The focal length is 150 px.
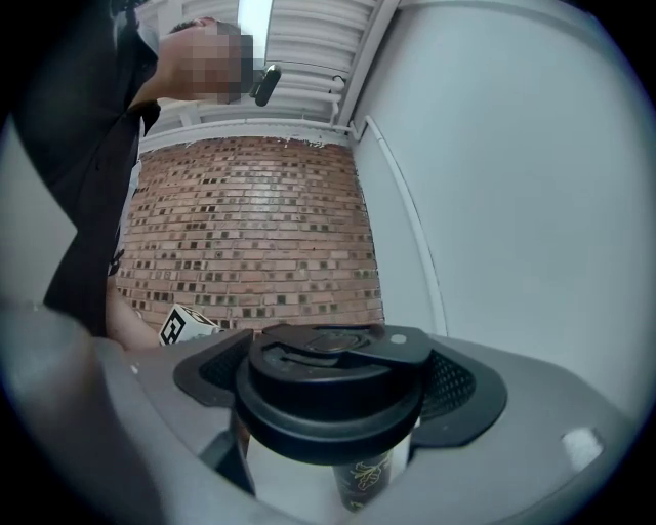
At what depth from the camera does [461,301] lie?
0.414m

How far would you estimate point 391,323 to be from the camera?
78.6 cm

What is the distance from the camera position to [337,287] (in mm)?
848

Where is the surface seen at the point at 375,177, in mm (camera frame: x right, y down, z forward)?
(295, -536, 936)

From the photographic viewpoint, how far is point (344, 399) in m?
0.062

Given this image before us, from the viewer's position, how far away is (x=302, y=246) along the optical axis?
87.2cm

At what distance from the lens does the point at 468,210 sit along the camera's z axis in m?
0.387

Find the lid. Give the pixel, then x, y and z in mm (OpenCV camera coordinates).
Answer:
(329, 386), at (-1, 60, 61)

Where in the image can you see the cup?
(359,480)

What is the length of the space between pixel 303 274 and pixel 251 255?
303 mm

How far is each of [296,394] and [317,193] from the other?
3.574 feet

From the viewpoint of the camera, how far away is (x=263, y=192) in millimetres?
924

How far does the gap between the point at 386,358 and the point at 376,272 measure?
2.955 ft

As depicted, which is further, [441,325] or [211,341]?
[441,325]

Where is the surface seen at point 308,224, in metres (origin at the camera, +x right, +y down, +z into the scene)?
(-0.140, -0.213, 0.925)

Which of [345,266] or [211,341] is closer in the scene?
[211,341]

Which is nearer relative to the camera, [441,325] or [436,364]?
[436,364]

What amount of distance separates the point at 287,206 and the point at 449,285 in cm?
93.3

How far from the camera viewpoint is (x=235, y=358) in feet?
0.263
